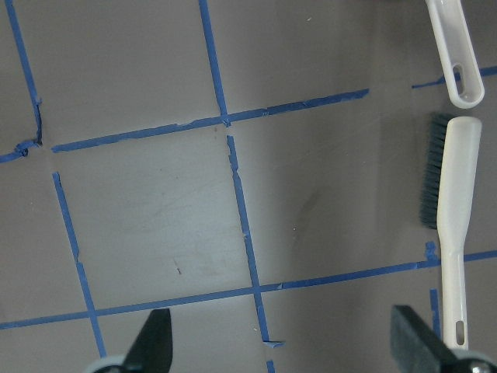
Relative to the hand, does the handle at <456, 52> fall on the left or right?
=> Right, no doubt.
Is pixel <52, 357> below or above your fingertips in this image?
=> Pixel <52, 357> appears below the fingertips in the image.
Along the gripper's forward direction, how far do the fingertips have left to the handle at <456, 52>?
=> About 22.6 centimetres, forward only.
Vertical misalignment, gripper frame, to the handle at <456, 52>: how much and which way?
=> It's 17.1 centimetres up.
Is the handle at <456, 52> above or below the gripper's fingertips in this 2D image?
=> In the 2D image, the handle at <456, 52> is above the gripper's fingertips.
